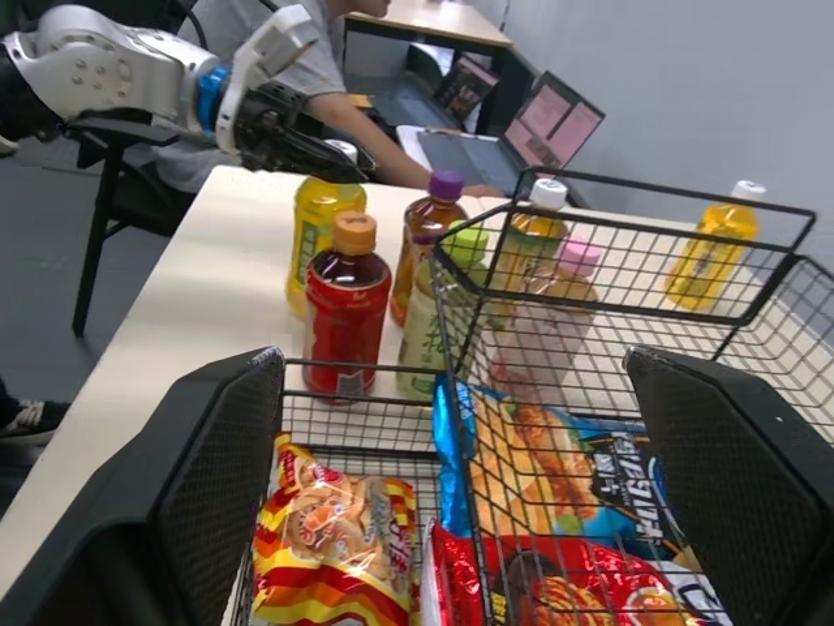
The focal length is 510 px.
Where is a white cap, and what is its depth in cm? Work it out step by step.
Pixel: (549, 194)
Edges: (531, 194), (567, 194)
Span in the image = 567 - 531 = 36 px
Real span ≈ 3.1 cm
Depth = focal length × real span / span in the image = 510 × 3.1 / 36 = 43.9 cm
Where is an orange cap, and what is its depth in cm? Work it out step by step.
Pixel: (355, 228)
Edges: (355, 211), (355, 254)
Span in the image = 254 - 211 = 43 px
Real span ≈ 2.8 cm
Depth = focal length × real span / span in the image = 510 × 2.8 / 43 = 33.2 cm
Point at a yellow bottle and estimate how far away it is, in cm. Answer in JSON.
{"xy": [696, 281], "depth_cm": 60.7}
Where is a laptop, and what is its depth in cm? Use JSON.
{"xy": [557, 120], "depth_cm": 115.9}
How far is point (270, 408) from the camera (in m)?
0.09
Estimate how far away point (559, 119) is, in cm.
115.2
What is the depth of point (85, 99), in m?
0.35
